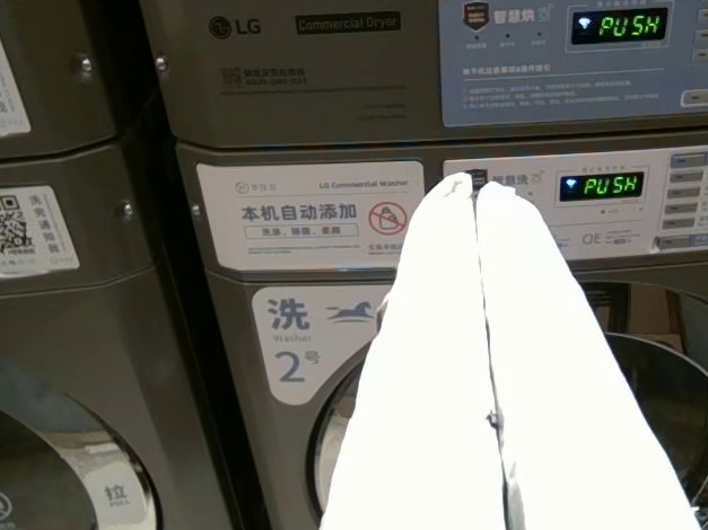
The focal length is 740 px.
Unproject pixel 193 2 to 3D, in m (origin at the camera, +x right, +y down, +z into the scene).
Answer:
(-0.114, -0.190, 0.550)

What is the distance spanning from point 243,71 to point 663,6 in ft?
1.030

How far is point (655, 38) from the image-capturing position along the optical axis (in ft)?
1.772

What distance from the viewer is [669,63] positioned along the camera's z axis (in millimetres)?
551

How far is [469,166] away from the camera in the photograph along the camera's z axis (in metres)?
0.606

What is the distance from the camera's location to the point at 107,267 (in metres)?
0.707

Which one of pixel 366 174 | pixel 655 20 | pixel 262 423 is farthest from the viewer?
pixel 262 423

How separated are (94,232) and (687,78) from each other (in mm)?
514

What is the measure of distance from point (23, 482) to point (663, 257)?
732 millimetres

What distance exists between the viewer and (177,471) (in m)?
0.873

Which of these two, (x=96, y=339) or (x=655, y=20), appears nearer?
(x=655, y=20)

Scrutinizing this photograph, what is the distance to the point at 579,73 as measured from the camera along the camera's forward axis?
21.96 inches

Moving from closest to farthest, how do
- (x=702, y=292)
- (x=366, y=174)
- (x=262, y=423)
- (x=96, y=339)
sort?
(x=366, y=174)
(x=702, y=292)
(x=96, y=339)
(x=262, y=423)

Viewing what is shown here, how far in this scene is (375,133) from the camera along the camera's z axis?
1.957 ft

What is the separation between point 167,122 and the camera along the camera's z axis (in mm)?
698

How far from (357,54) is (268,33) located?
67mm

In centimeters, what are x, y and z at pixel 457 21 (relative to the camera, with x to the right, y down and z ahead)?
(7.7, -17.7, 54.0)

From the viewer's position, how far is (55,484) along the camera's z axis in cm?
87.7

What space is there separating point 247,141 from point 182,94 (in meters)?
0.062

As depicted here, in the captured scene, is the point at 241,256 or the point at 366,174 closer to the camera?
the point at 366,174

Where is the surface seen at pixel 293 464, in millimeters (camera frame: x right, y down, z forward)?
(-65, 219, 837)

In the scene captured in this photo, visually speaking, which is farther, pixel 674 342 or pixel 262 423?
pixel 262 423

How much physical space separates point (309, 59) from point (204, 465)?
51.8 cm
